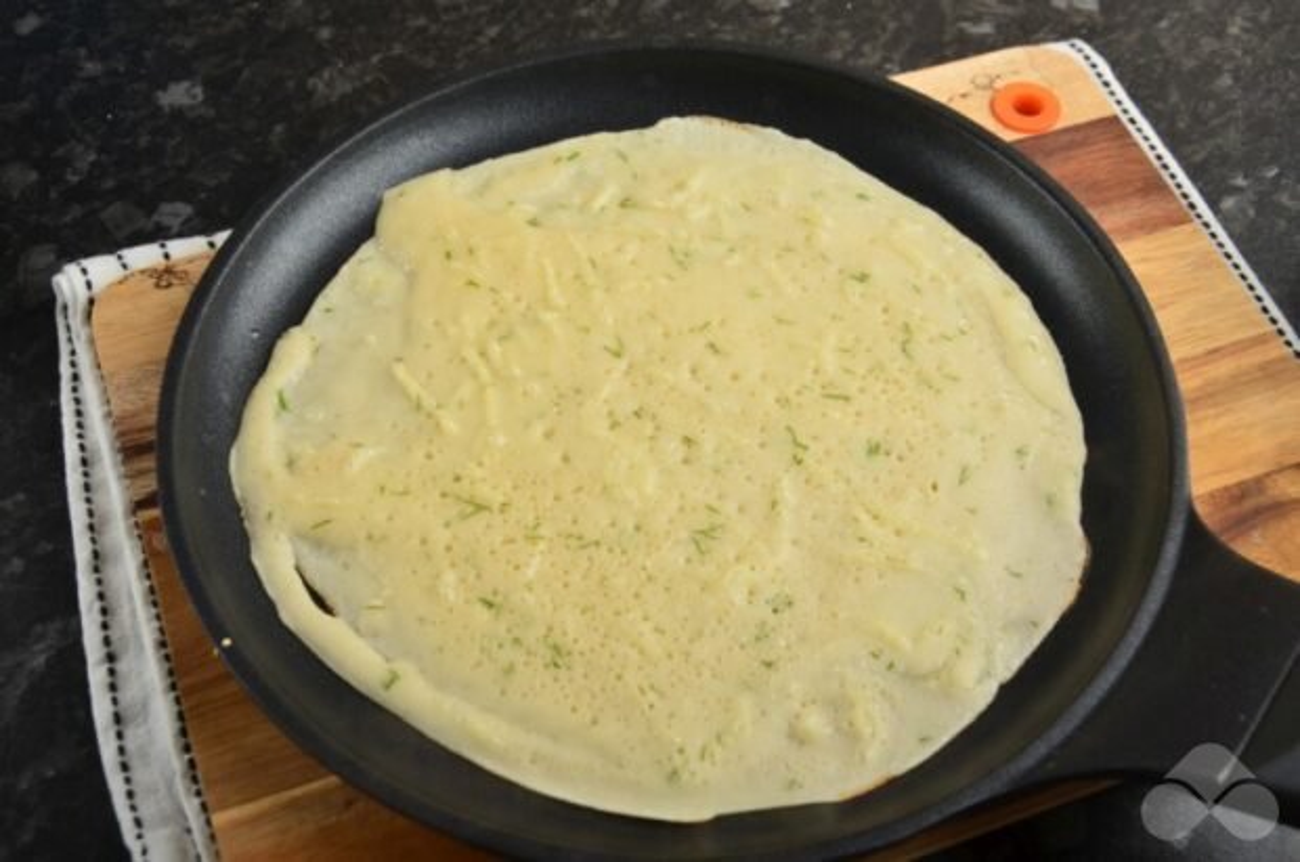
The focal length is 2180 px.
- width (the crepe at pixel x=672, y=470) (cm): 21
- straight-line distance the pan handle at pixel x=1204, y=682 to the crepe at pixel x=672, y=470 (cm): 14
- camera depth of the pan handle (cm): 49
